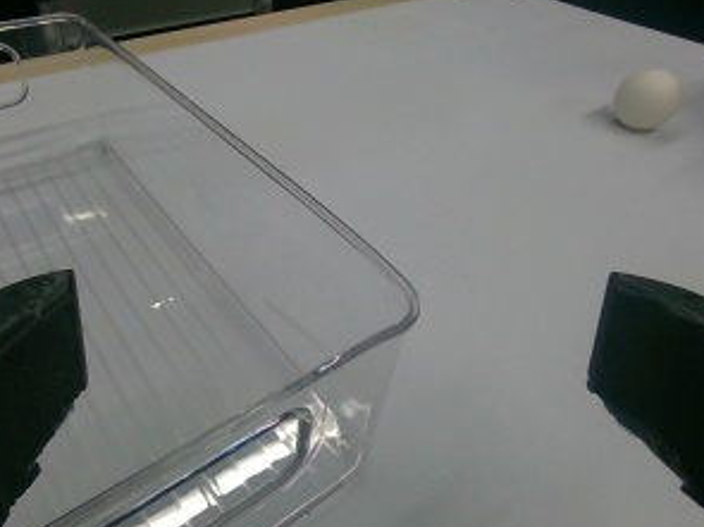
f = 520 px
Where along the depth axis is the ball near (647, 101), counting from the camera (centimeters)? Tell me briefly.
In this image, the depth of the ball near (647, 101) is roughly 34.8 centimeters.
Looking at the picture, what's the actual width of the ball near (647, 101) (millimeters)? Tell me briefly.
The true width of the ball near (647, 101) is 39 millimeters.
